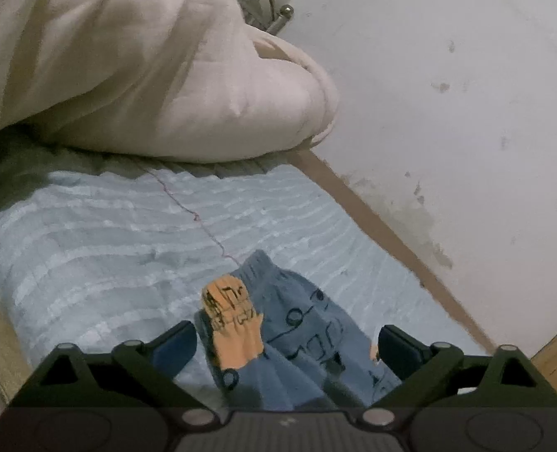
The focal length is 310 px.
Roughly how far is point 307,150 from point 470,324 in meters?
1.096

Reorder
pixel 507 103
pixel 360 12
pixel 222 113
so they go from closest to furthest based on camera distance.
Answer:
pixel 222 113 → pixel 507 103 → pixel 360 12

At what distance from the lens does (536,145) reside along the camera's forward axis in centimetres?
106.5

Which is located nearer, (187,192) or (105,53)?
(105,53)

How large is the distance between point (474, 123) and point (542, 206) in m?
0.533

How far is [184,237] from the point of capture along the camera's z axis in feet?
0.681

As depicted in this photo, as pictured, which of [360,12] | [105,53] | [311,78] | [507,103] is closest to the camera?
[105,53]

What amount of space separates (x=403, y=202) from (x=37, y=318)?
1.469 meters

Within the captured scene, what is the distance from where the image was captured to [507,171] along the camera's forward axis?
114.7cm

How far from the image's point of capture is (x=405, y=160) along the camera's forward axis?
1.351 meters

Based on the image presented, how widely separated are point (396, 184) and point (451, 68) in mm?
682

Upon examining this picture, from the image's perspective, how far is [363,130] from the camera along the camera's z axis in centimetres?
141.8

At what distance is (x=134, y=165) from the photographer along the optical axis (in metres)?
0.233

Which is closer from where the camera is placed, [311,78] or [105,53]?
[105,53]

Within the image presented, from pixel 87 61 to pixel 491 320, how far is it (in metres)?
1.707

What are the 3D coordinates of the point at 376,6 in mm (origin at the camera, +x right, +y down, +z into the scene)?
(506, -1212, 1293)

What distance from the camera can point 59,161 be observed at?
0.159m

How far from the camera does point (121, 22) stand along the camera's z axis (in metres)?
0.115

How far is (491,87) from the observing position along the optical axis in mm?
1125

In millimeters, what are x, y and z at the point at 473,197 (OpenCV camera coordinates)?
(911, -155, 1234)

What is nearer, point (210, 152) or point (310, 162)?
point (210, 152)

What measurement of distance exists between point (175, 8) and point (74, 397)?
0.625ft

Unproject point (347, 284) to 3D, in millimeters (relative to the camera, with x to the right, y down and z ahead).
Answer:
(82, 69, 351)
